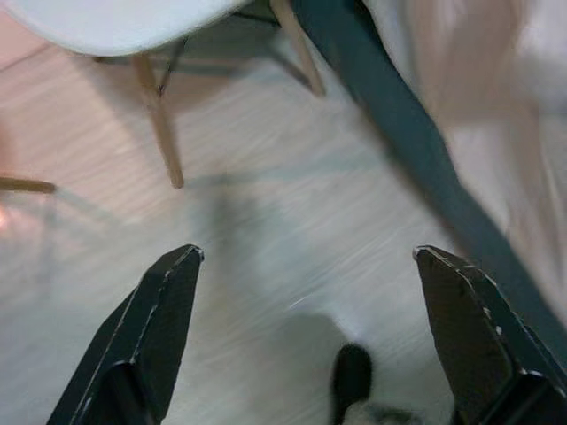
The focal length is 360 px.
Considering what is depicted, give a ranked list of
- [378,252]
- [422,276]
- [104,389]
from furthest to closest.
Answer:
[378,252] > [422,276] > [104,389]

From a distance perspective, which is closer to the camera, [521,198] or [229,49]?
[521,198]

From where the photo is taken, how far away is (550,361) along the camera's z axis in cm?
6.6

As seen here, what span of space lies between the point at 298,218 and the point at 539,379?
63.8cm

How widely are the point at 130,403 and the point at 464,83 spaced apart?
1.447ft

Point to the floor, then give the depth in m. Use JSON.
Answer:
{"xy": [267, 266], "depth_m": 0.676}

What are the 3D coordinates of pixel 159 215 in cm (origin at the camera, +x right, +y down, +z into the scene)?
(-25.4, 0.8, 72.4)

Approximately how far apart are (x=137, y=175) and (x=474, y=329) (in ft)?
2.55

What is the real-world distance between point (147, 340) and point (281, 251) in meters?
0.61

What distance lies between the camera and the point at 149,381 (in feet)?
0.23

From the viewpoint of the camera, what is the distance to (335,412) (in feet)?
1.96

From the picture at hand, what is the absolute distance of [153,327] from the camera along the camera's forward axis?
7.3 cm

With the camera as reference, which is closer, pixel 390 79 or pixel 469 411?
pixel 469 411

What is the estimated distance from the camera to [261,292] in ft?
2.17

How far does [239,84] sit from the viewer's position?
82.6cm

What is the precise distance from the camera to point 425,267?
0.352 ft

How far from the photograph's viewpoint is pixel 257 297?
0.66m

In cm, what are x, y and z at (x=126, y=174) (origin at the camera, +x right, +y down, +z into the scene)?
(-34.0, -7.7, 76.4)
